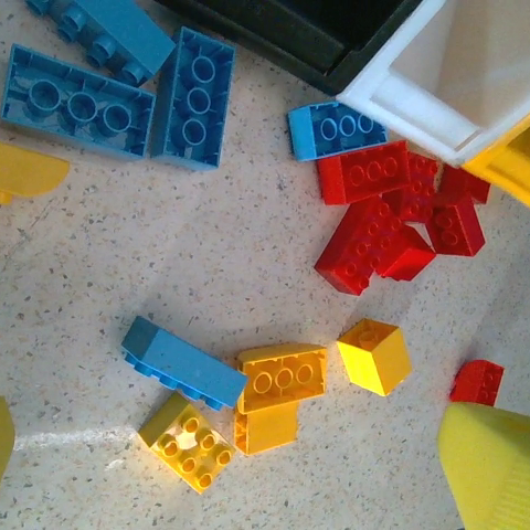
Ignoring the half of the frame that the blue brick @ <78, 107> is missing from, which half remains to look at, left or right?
left

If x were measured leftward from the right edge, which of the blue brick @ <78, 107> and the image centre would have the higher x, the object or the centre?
the object

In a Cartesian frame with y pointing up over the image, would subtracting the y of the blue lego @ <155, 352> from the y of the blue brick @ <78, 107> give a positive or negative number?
positive

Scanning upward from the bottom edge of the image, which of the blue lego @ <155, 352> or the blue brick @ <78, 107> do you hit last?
the blue brick

